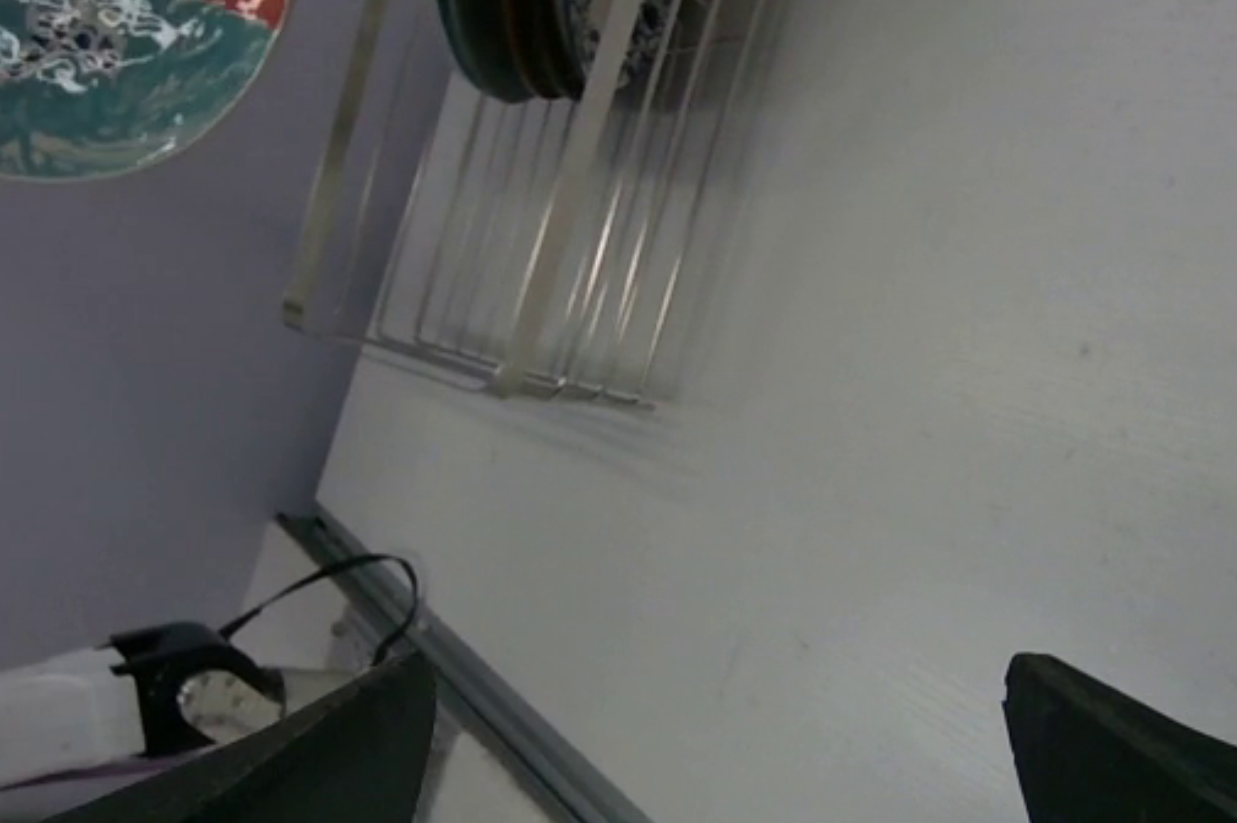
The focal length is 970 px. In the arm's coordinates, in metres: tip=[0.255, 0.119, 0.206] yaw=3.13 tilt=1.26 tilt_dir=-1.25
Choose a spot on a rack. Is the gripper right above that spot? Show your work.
Rack: pixel (545, 226)
Going straight down, the gripper lands at: (1213, 735)
Error right in the picture ~ -0.207 m
Error up in the picture ~ 0.224 m
Picture right, in the arm's axes = (cos(yaw), sin(yaw)) = (cos(3.13), sin(3.13)) = (-1.000, 0.012)
Picture up, in the arm's axes = (-sin(yaw), cos(yaw)) = (-0.012, -1.000)
Move = error right * picture right + error up * picture up = -0.207 * (-1.000, 0.012) + 0.224 * (-0.012, -1.000) = (0.204, -0.226) m
Goal = tip + move = (0.255, 0.119) + (0.204, -0.226) = (0.459, -0.107) m
Distance to move = sqrt(0.204**2 + (-0.226)**2) = 0.304 m
Lined up (within 0.02 m)? 0.304 >= 0.02, so no
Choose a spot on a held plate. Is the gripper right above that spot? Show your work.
Held plate: pixel (104, 42)
Going straight down, the gripper lands at: (1213, 735)
Error right in the picture ~ -0.300 m
Error up in the picture ~ 0.283 m
Picture right, in the arm's axes = (cos(yaw), sin(yaw)) = (cos(3.13), sin(3.13)) = (-1.000, 0.012)
Picture up, in the arm's axes = (-sin(yaw), cos(yaw)) = (-0.012, -1.000)
Move = error right * picture right + error up * picture up = -0.300 * (-1.000, 0.012) + 0.283 * (-0.012, -1.000) = (0.297, -0.287) m
Goal = tip + move = (0.255, 0.119) + (0.297, -0.287) = (0.552, -0.168) m
Distance to move = sqrt(0.297**2 + (-0.287)**2) = 0.413 m
Lined up (within 0.02 m)? 0.413 >= 0.02, so no
